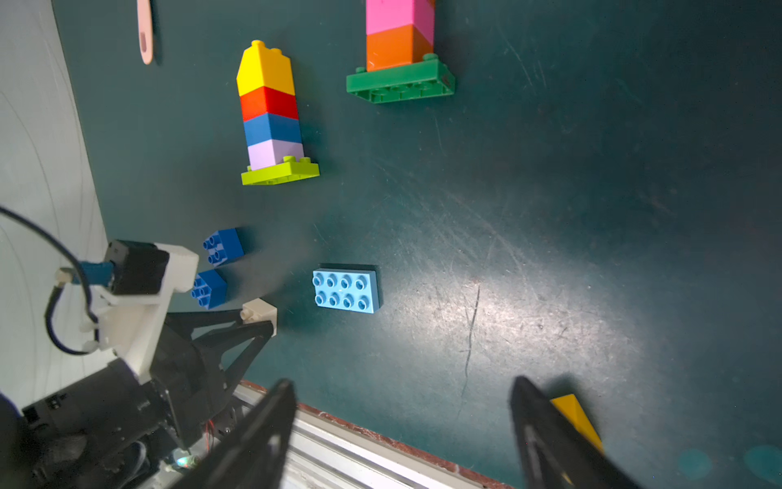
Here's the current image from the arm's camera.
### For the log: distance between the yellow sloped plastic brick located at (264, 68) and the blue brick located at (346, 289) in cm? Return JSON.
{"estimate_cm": 17.7}

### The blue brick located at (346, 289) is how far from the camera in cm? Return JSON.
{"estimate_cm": 23.5}

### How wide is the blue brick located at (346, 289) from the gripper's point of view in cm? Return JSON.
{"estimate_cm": 3.3}

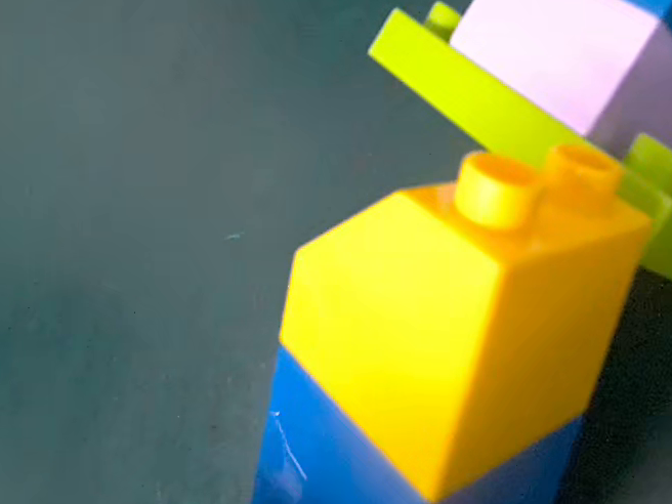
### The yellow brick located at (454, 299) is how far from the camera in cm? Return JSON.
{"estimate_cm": 7.6}

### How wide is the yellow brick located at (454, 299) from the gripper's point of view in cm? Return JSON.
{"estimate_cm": 4.5}

